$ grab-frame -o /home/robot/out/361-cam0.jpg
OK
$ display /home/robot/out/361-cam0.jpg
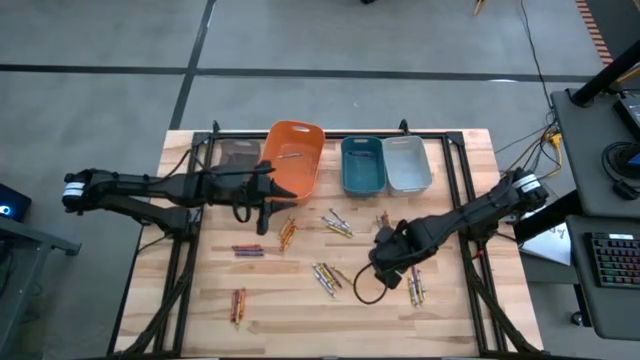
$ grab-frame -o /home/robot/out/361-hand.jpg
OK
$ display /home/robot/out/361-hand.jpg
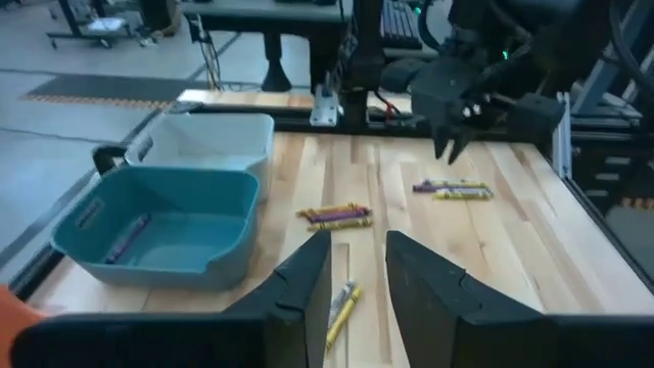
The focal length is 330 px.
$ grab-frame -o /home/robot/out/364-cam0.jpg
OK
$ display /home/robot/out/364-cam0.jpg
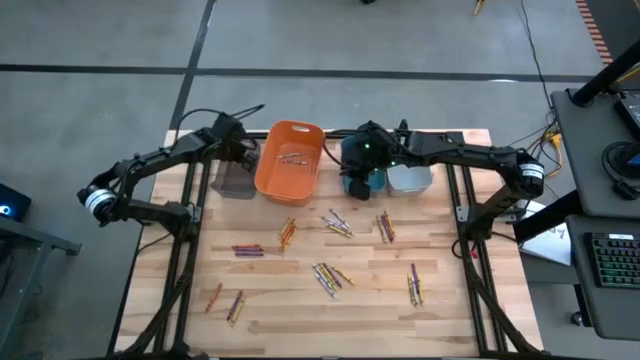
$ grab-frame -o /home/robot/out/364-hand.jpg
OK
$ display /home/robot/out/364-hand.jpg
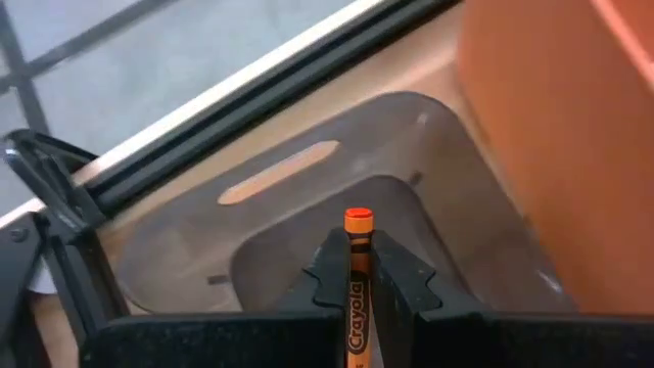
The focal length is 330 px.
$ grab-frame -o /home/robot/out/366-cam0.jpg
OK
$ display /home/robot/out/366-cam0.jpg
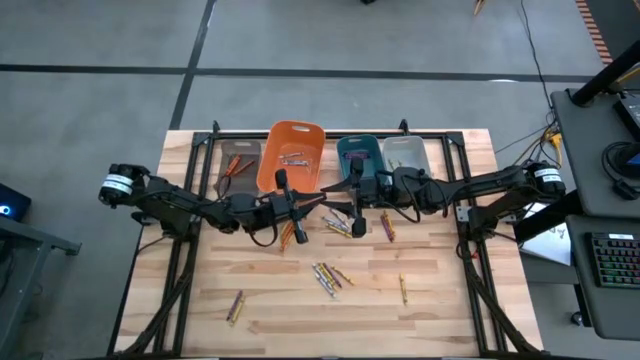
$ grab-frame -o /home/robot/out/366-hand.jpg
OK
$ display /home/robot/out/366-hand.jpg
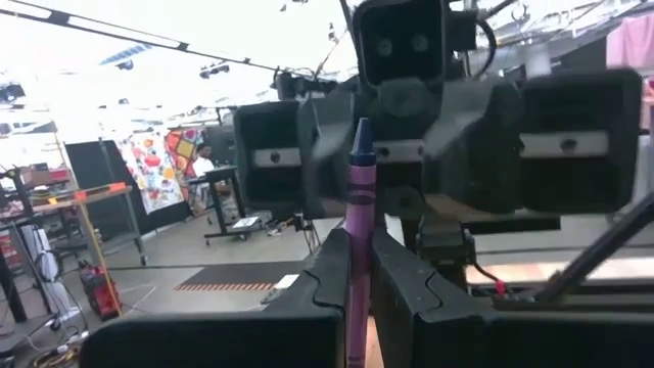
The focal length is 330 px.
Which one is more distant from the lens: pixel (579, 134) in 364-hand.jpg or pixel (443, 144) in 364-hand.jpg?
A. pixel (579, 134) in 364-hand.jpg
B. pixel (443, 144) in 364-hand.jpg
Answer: B
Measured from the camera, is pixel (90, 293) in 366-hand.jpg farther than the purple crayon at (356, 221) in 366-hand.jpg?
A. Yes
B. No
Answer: A
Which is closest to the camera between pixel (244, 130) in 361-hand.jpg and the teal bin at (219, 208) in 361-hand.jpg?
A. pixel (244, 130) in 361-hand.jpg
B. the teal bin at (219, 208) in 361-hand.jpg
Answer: B
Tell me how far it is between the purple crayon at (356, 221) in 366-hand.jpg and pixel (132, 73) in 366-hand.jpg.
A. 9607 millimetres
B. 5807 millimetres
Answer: B
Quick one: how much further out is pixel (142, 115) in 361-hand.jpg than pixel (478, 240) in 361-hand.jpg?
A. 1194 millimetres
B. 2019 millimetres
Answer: B
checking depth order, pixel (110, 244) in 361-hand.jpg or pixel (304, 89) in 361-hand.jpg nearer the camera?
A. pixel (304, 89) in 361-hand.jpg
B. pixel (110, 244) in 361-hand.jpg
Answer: B
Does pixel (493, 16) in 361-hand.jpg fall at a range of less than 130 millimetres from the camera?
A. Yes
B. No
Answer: B
